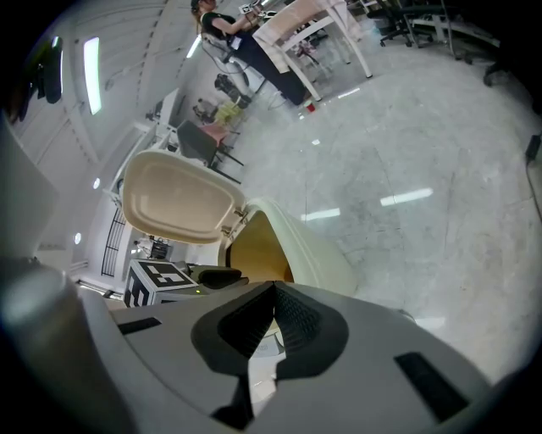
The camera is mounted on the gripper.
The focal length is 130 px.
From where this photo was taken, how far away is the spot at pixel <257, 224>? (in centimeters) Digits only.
28.5
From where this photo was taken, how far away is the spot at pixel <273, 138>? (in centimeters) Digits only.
117.0
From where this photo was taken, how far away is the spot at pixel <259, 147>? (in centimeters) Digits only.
134.8
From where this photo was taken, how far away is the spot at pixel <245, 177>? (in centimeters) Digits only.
132.2
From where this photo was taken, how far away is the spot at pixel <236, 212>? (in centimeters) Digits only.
27.0
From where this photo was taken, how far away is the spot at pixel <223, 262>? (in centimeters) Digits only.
29.7
